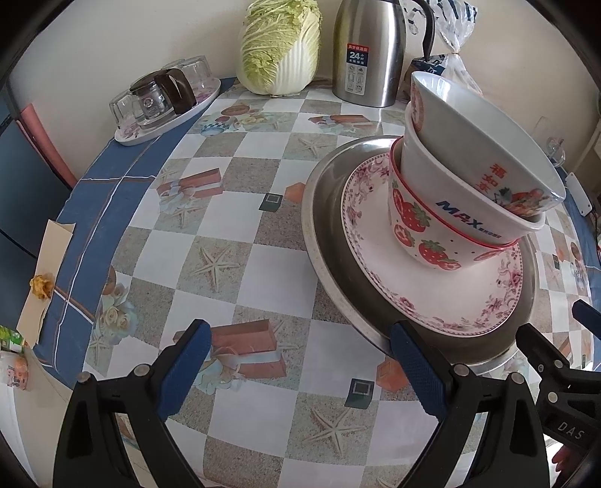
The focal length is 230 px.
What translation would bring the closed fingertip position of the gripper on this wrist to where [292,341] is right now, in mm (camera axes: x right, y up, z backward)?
(-6, -34, -50)

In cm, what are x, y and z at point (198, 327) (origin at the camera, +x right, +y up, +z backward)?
(-4.8, -3.3, -9.9)

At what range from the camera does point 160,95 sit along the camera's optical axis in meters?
0.297

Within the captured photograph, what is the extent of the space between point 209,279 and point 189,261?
0.107 feet

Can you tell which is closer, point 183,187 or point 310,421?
point 310,421

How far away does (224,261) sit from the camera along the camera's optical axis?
0.705 feet

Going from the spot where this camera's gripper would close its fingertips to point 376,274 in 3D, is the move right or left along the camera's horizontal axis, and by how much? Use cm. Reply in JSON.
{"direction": "right", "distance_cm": 5.4}

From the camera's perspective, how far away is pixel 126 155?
0.324m

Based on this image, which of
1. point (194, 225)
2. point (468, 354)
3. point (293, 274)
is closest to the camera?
point (468, 354)

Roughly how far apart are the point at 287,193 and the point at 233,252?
8.8 cm

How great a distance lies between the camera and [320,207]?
163 millimetres

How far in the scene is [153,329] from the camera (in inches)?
7.37

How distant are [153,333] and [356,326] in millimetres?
191

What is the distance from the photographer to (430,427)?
0.137m

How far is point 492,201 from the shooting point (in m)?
0.077

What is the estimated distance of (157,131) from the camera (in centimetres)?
32.9

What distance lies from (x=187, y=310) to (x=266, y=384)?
0.327 feet

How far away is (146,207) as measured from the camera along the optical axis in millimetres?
254

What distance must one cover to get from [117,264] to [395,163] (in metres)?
0.309

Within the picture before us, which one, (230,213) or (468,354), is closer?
(468,354)

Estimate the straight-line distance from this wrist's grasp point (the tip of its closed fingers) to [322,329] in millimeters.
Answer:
62

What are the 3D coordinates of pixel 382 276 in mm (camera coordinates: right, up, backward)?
(59, -13, -156)

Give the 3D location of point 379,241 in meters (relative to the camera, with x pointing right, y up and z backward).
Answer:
(0.063, 0.013, -0.174)

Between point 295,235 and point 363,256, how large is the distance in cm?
8.6

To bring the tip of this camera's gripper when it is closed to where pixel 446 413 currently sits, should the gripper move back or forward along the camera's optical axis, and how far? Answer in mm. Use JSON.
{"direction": "back", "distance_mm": 81}

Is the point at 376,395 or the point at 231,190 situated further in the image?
the point at 231,190

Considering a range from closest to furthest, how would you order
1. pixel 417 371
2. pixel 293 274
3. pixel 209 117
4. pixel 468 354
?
pixel 417 371 < pixel 468 354 < pixel 293 274 < pixel 209 117
